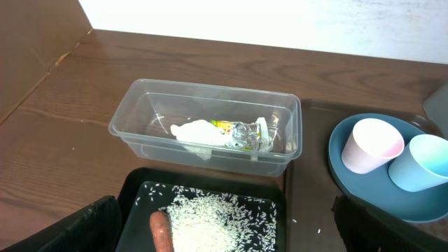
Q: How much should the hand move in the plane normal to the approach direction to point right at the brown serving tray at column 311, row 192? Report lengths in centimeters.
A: right: 15.2 centimeters and down: 20.8 centimeters
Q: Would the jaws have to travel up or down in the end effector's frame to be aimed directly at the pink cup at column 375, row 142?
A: down
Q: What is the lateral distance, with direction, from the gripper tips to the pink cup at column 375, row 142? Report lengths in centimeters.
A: right: 25.2 centimeters
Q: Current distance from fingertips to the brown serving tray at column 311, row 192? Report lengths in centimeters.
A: approximately 35.1 centimeters
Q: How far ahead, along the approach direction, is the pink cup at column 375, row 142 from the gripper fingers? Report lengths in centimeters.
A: approximately 25.9 centimeters
